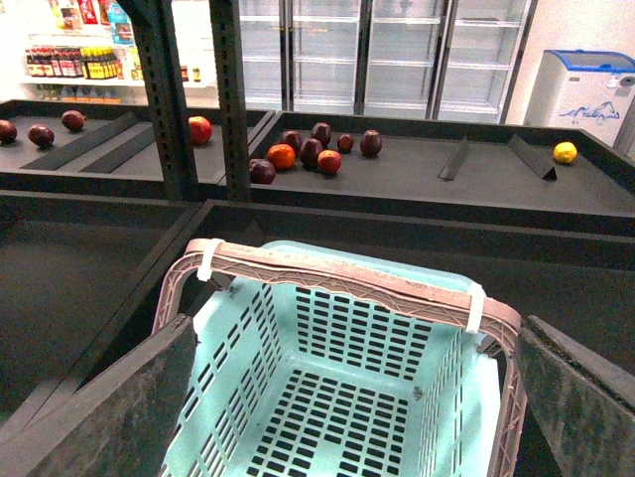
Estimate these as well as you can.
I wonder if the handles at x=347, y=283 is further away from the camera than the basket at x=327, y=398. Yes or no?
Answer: no
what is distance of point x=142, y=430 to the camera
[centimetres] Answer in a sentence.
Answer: Point x=142, y=430 is at a depth of 7.6 cm.
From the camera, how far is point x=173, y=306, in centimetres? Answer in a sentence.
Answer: Point x=173, y=306 sits 32.9 cm from the camera.
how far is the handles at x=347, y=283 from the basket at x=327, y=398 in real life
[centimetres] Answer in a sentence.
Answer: The basket at x=327, y=398 and the handles at x=347, y=283 sit about 32.1 cm from each other.
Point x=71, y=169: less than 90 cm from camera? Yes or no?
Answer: no
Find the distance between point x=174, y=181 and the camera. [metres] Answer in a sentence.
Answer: Point x=174, y=181 is at a depth of 0.897 m.
